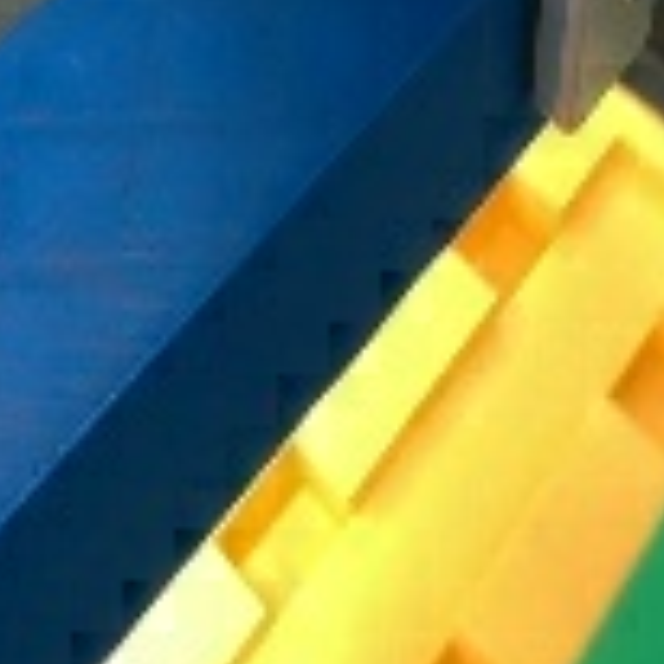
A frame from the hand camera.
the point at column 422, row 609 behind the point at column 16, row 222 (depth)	181 millimeters
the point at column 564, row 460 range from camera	296 millimeters
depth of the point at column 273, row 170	110 millimeters
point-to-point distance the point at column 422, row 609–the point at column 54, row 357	203 millimeters
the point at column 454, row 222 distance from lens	136 millimeters
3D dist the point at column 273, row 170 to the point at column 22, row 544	38 millimeters
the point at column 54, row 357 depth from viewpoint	105 millimeters
